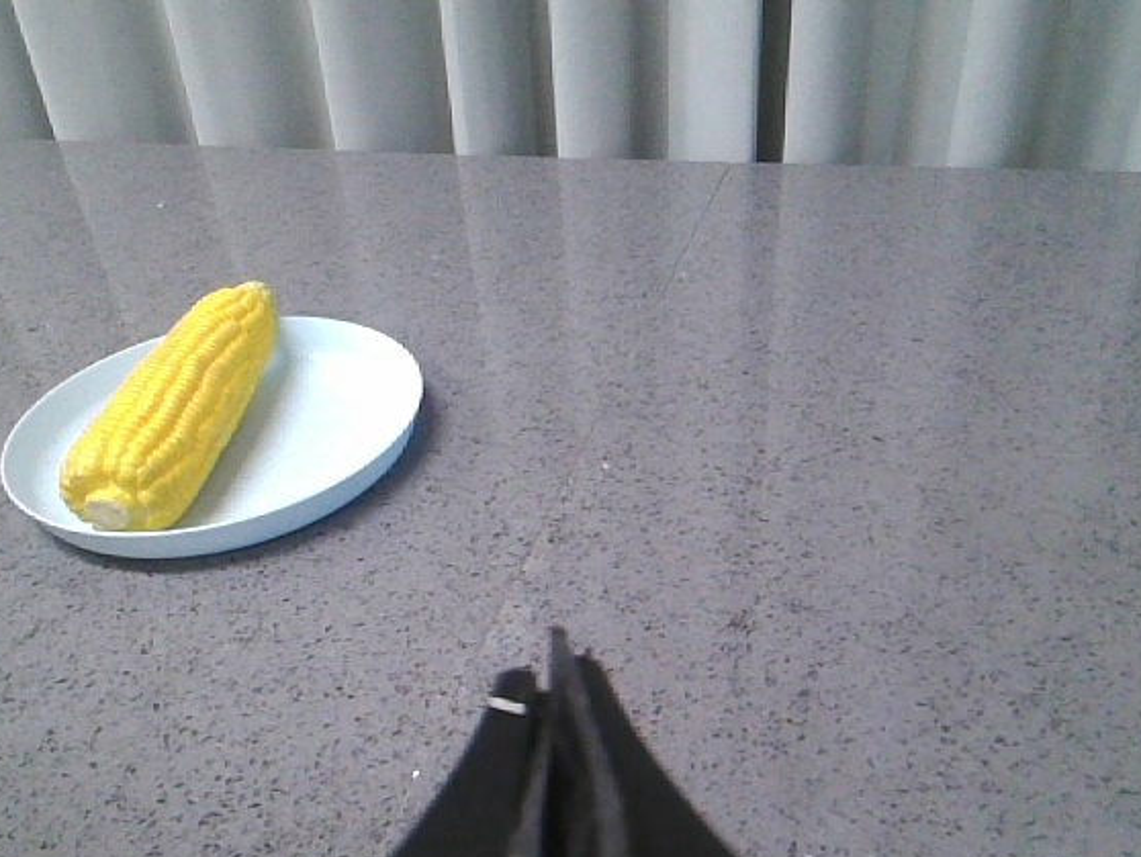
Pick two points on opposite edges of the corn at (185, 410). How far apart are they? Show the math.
Real size ≈ 5.1 cm
Edges: (133, 369), (226, 443)
Apparent size = √((226 − 133)² + (443 − 369)²) = 119 px
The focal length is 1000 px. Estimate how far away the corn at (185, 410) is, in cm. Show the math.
Distance from the camera = focal length × real size ÷ apparent size = 1000 × 5.1 ÷ 119 = 42.9 cm
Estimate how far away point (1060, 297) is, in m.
0.533
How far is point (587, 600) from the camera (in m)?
0.365
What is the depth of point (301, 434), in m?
0.470
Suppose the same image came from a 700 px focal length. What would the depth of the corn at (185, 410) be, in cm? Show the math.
Distance from the camera = focal length × real size ÷ apparent size = 700 × 5.1 ÷ 119 = 30.0 cm
